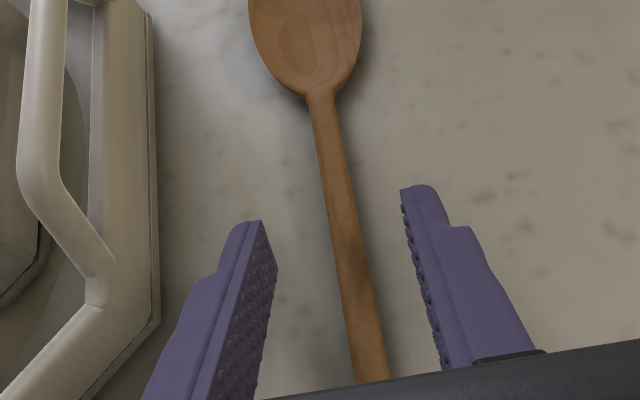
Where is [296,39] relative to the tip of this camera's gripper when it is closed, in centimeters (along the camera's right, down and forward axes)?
(-1.5, -7.9, 5.4)

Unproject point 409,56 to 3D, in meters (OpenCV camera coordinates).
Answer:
(0.037, -0.060, 0.199)

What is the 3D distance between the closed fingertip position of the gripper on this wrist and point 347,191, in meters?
0.024

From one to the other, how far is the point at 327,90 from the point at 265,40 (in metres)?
0.039

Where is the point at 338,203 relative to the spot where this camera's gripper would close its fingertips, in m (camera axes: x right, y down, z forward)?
(0.001, -0.009, 0.017)

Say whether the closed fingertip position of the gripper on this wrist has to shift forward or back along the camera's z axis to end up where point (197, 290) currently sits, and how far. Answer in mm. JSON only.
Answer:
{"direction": "back", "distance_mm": 32}

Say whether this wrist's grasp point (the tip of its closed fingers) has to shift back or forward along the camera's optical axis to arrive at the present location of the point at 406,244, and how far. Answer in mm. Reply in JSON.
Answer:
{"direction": "forward", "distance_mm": 20}

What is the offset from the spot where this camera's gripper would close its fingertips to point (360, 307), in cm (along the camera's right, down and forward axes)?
(0.8, 2.5, 0.4)

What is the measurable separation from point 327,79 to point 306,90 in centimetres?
1.0

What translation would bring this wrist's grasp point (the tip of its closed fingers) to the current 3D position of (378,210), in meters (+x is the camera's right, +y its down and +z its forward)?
(0.017, -0.006, 0.027)

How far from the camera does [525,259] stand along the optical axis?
0.532ft

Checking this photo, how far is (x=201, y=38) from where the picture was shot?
227mm

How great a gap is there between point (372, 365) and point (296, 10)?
0.153 m

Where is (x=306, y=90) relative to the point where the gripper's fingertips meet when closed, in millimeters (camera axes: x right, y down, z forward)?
(-11, -54, 39)

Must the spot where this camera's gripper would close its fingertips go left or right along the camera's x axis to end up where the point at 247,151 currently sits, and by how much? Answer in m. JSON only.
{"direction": "left", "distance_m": 0.036}

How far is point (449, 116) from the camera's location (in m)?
0.186

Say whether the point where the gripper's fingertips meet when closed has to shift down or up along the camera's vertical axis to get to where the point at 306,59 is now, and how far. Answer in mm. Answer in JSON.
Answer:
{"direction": "up", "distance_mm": 69}

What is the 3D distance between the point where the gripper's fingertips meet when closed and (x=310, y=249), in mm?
30

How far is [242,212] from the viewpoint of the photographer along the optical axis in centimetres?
19.1

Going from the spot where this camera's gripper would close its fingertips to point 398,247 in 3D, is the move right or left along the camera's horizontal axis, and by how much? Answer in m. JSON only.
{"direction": "right", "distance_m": 0.023}
